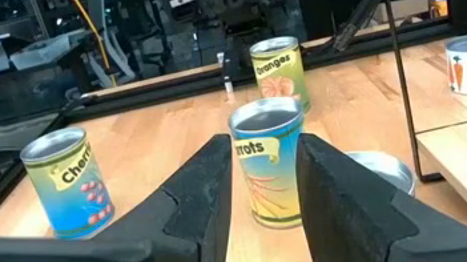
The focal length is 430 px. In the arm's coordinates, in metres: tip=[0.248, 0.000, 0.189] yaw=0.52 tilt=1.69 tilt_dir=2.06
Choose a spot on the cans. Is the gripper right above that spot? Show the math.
Cans: pixel (269, 161)
Where the gripper would land: below the image
Gap right in the image ~ 0.003 m
Gap up in the image ~ 0.226 m
Image right, in the arm's axes = (cos(yaw), sin(yaw)) = (cos(0.52), sin(0.52)) = (0.868, 0.497)
Image up, in the arm's axes = (-sin(yaw), cos(yaw)) = (-0.497, 0.868)
Move = gap right * image right + gap up * image up = 0.003 * (0.868, 0.497) + 0.226 * (-0.497, 0.868) = (-0.110, 0.198) m
New position = tip + move = (0.248, 0.000) + (-0.110, 0.198) = (0.138, 0.198) m
Distance to move = sqrt((-0.110)**2 + 0.198**2) = 0.227 m
Lined up (within 0.02 m)? 0.227 >= 0.02, so no
